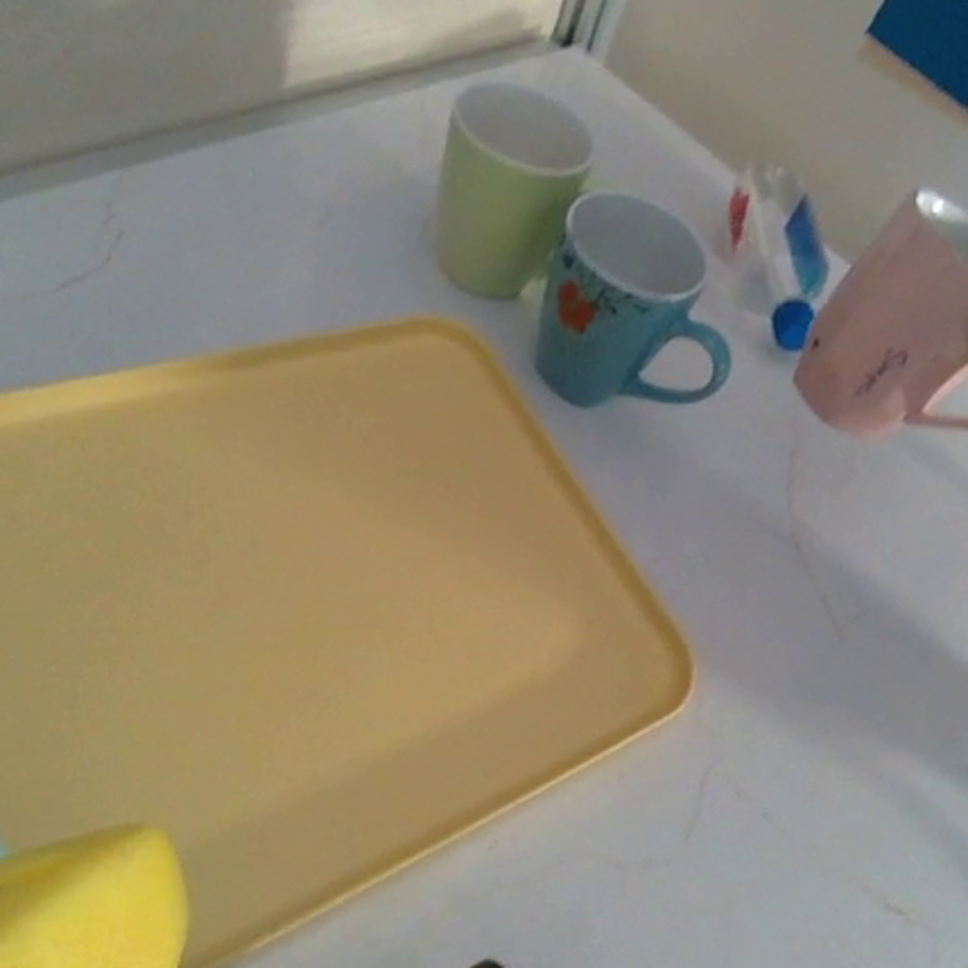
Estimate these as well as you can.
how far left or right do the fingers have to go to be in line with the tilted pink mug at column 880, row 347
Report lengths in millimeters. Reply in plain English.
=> To be in line with the tilted pink mug at column 880, row 347, the fingertips should slide 126 millimeters right.
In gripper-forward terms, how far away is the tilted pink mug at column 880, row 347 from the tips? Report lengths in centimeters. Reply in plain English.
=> In the pointing direction, the distance still to close between the jaws and the tilted pink mug at column 880, row 347 is 35.9 centimeters.
